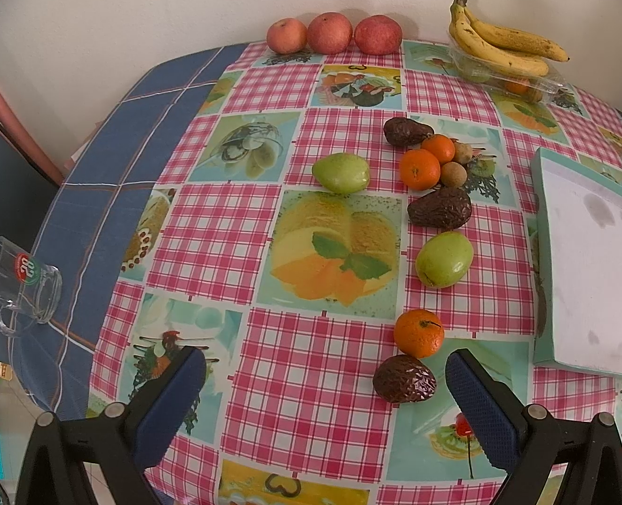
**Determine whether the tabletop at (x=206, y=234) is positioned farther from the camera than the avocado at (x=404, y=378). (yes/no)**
Yes.

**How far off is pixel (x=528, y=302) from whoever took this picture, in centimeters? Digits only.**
20.0

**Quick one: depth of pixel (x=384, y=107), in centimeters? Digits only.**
31.8

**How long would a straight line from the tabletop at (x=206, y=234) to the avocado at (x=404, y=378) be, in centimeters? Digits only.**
22.2

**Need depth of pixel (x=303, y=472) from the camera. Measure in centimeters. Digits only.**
16.7

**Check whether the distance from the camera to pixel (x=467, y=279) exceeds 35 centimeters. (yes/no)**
No.

